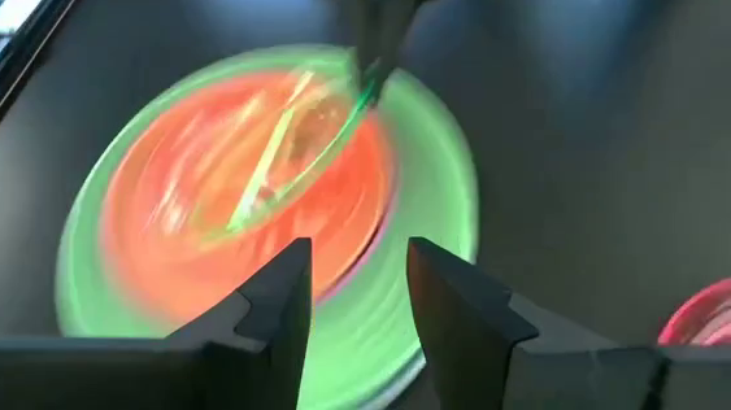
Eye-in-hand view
Question: State the distance between the gripper fingertips and the large green plate at column 362, row 347. (in centimeters)
Answer: about 14.7 centimetres

